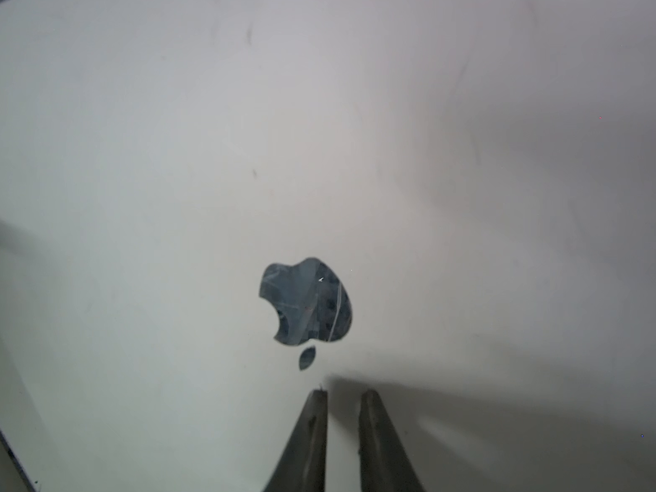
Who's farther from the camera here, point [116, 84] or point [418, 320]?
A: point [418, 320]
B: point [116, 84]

B: point [116, 84]

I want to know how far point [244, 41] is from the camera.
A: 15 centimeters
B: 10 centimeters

B: 10 centimeters

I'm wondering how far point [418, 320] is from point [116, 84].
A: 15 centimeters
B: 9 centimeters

A: 15 centimeters

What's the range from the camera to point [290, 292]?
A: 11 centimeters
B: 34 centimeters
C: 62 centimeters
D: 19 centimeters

A: 11 centimeters

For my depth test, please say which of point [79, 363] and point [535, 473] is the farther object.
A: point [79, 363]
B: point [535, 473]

A: point [79, 363]

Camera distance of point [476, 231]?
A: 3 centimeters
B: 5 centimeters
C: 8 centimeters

C: 8 centimeters

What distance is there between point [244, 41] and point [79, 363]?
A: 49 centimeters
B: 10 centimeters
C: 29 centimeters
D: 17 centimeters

D: 17 centimeters

